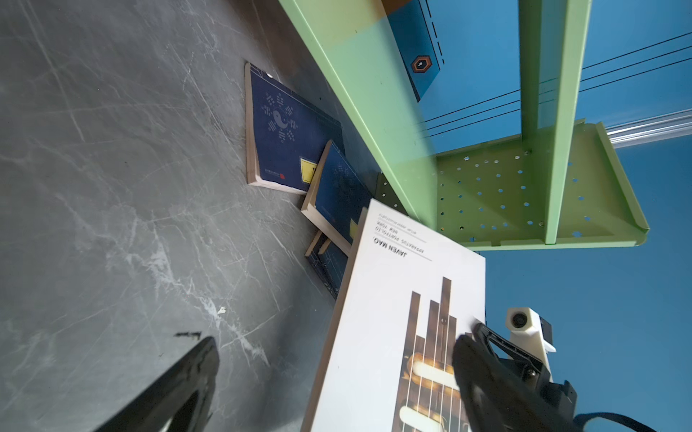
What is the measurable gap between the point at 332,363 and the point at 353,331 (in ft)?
0.101

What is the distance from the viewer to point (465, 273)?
311 millimetres

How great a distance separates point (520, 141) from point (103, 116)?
21.61 inches

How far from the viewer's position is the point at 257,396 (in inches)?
9.65

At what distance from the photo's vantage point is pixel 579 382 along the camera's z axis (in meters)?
0.589

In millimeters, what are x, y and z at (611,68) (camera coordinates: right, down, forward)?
(604, -295, 534)

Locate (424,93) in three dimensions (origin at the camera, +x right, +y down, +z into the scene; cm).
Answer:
(23.1, -29.3, 63.9)

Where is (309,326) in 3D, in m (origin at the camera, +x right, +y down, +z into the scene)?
(-0.036, 0.141, 0.318)

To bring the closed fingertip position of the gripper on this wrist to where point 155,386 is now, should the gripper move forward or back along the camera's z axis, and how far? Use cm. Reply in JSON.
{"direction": "back", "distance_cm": 3.0}

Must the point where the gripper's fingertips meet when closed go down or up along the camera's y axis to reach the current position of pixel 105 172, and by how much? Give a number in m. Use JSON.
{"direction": "up", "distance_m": 0.076}

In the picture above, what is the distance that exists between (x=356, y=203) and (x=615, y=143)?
2.701ft

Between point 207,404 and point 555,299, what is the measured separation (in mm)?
879

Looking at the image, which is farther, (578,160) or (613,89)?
(613,89)

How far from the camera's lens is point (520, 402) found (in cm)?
6.5

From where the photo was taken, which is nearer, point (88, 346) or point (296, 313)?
point (88, 346)

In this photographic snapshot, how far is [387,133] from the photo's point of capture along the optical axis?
10.94 inches

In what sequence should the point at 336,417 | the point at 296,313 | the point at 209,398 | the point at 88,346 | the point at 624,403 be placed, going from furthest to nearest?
the point at 624,403 > the point at 296,313 > the point at 336,417 > the point at 88,346 > the point at 209,398

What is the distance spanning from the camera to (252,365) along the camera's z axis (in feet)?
0.801

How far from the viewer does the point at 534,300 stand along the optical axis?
68.5 cm

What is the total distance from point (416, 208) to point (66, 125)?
0.342m

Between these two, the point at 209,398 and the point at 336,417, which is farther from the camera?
the point at 336,417

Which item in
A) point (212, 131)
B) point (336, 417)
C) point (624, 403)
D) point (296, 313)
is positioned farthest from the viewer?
point (624, 403)

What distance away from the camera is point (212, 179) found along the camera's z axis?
232mm

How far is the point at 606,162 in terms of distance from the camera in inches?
13.31

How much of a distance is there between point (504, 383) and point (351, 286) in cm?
16.9

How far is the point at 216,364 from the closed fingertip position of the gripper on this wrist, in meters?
0.046

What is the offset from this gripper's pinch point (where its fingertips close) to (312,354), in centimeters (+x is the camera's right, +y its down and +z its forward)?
(-3.1, 12.3, 22.3)
